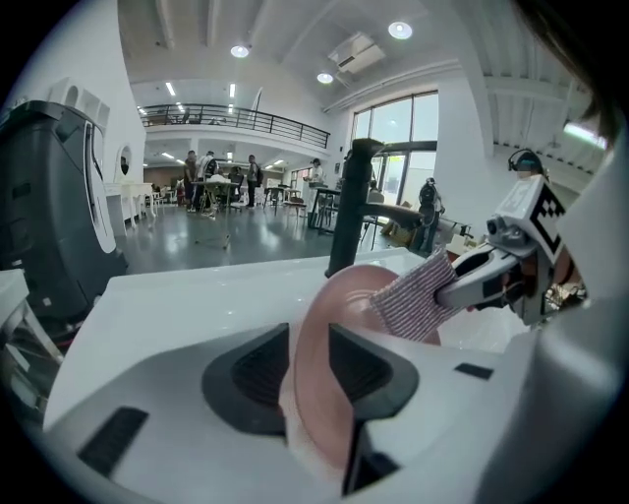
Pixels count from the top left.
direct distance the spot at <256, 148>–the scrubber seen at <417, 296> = 6.51 m
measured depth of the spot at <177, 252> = 1.16 m
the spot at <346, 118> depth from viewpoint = 4.51 m
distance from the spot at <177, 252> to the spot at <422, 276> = 1.76 m
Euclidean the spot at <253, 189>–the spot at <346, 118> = 4.52 m
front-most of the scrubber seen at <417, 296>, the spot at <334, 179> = the scrubber seen at <417, 296>
